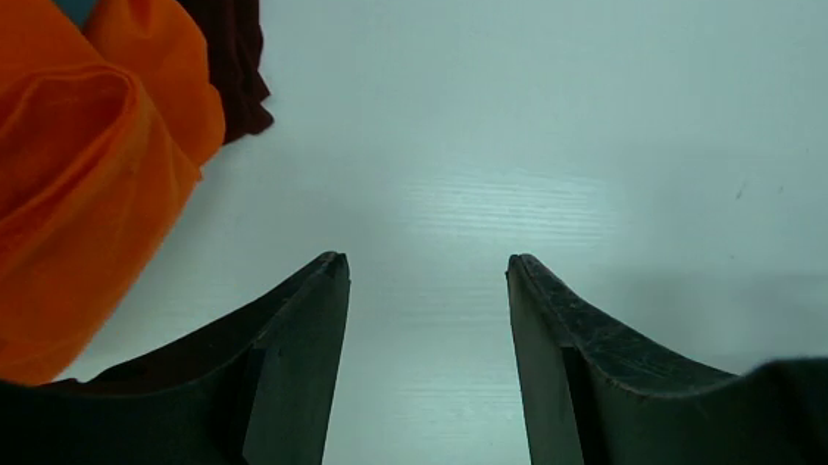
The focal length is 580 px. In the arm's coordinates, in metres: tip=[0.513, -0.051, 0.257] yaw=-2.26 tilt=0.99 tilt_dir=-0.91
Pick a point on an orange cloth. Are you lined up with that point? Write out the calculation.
Orange cloth: pixel (63, 175)
Spot straight below the gripper: (326, 244)
Gap right in the picture ≈ -0.101 m
Gap up in the picture ≈ 0.027 m
Picture right, in the arm's axes = (cos(yaw), sin(yaw)) = (cos(-2.26), sin(-2.26)) = (-0.636, -0.772)
Picture up, in the arm's axes = (-sin(yaw), cos(yaw)) = (0.772, -0.636)
Move = gap right · picture right + gap up · picture up = -0.101 · (-0.636, -0.772) + 0.027 · (0.772, -0.636) = (0.085, 0.061) m
Target = tip + move = (0.513, -0.051) + (0.085, 0.061) = (0.598, 0.010) m
Distance to move = √(0.085² + 0.061²) = 0.105 m
Lined up (within 0.02 m)? 0.105 ≥ 0.02, so no
